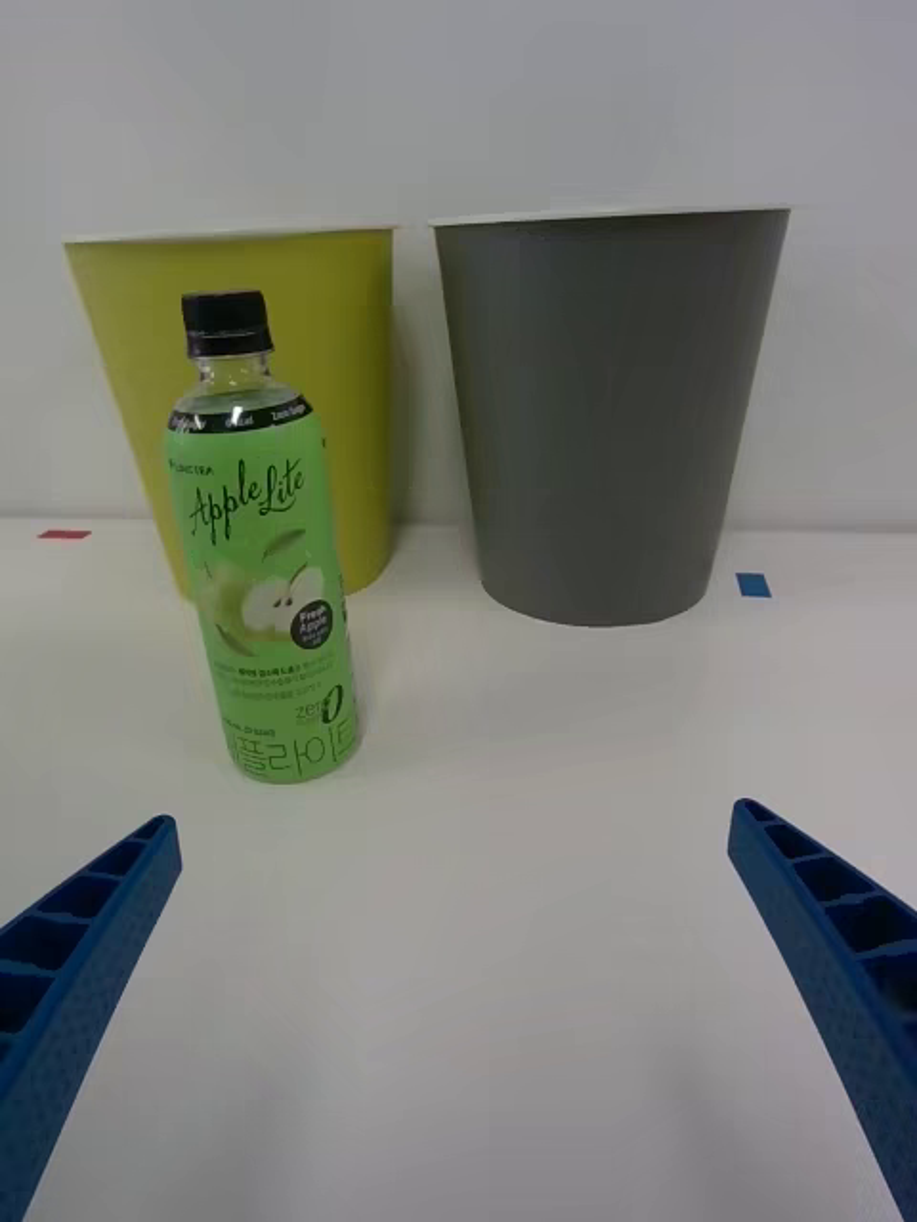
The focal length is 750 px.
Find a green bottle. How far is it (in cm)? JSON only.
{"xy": [247, 472], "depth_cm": 27.2}
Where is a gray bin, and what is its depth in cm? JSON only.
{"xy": [602, 405], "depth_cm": 39.2}
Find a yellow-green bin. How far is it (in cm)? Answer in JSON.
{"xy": [329, 316], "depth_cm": 41.9}
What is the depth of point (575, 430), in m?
0.402
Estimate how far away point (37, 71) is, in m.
0.509
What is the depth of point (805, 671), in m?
0.409
